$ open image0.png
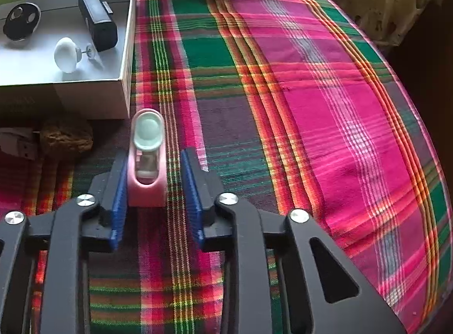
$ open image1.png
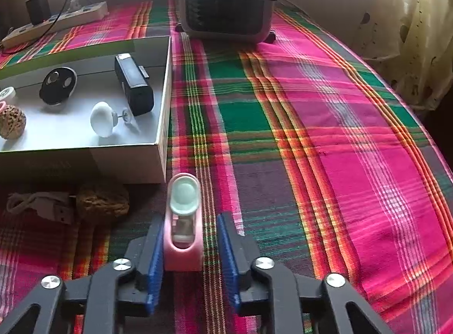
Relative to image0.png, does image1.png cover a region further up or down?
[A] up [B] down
A
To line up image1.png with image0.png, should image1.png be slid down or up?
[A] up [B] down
A
